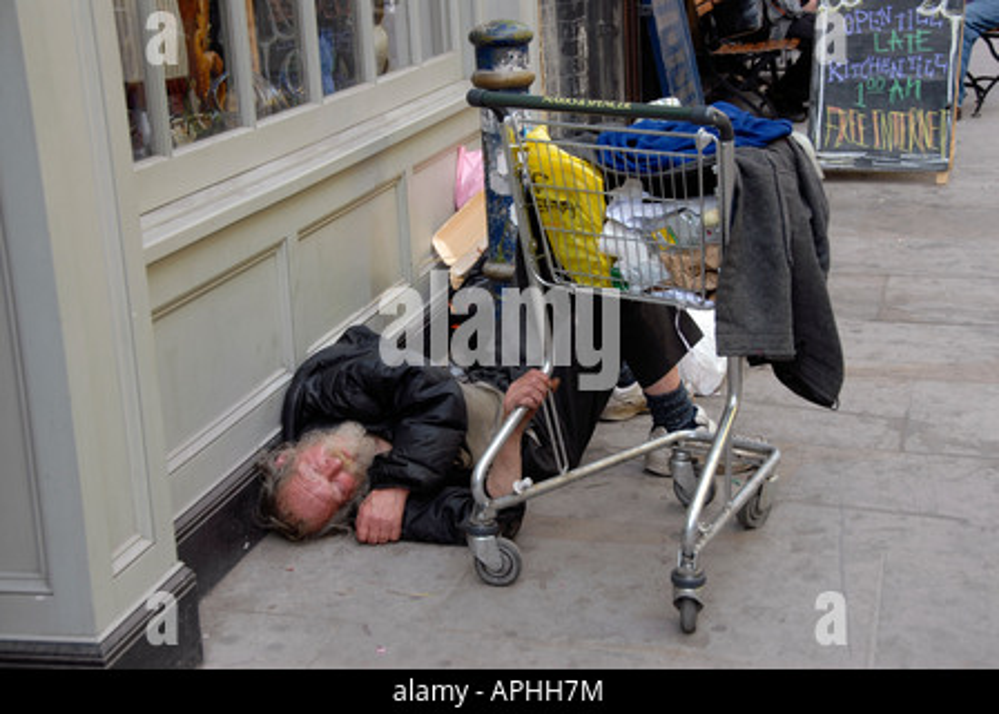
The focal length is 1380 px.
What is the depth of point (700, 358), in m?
5.445
